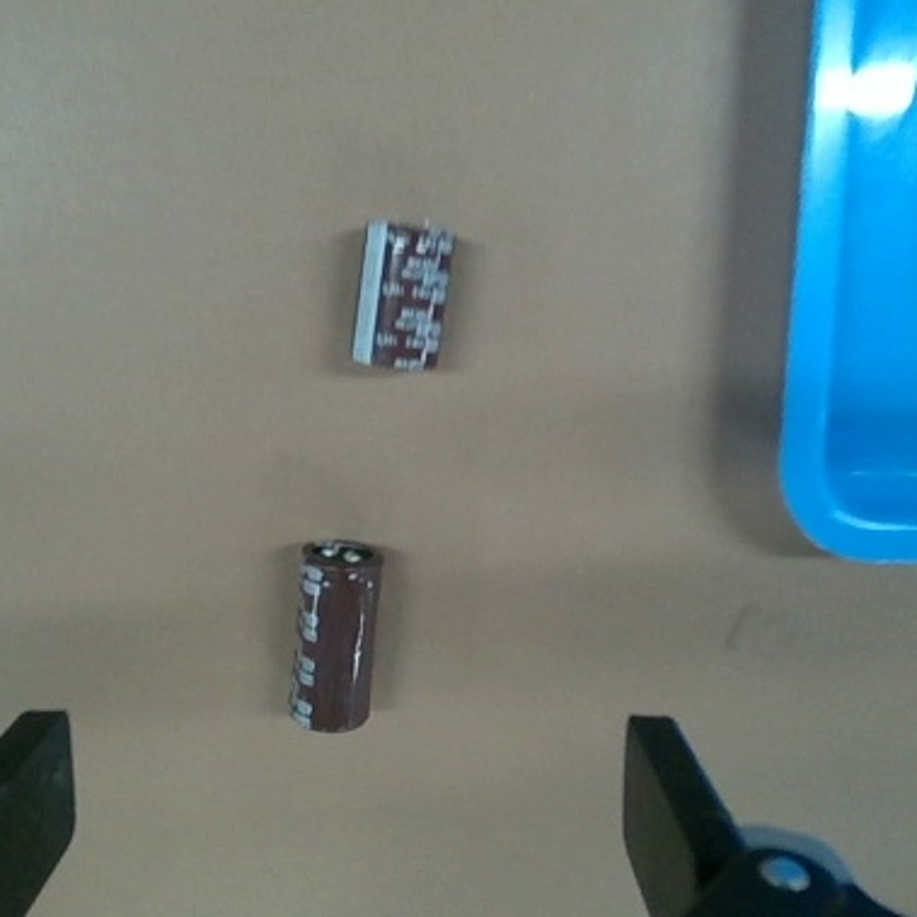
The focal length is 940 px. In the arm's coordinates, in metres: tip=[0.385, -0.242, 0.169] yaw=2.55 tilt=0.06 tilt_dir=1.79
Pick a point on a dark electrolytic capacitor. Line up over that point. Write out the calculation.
Dark electrolytic capacitor: pixel (342, 572)
Going straight down, the gripper lands at: (359, 522)
Offset right in the image ~ -0.006 m
Offset up in the image ~ -0.010 m
Image right, in the arm's axes = (cos(yaw), sin(yaw)) = (cos(2.55), sin(2.55)) = (-0.830, 0.558)
Image up, in the arm's axes = (-sin(yaw), cos(yaw)) = (-0.558, -0.830)
Move = offset right * image right + offset up * image up = -0.006 * (-0.830, 0.558) + (-0.010) * (-0.558, -0.830) = (0.011, 0.005) m
Goal = tip + move = (0.385, -0.242) + (0.011, 0.005) = (0.396, -0.237) m
Length of the move = sqrt(0.011**2 + 0.005**2) = 0.012 m
Lined up to begin with (within 0.02 m)? 0.012 < 0.02, so yes
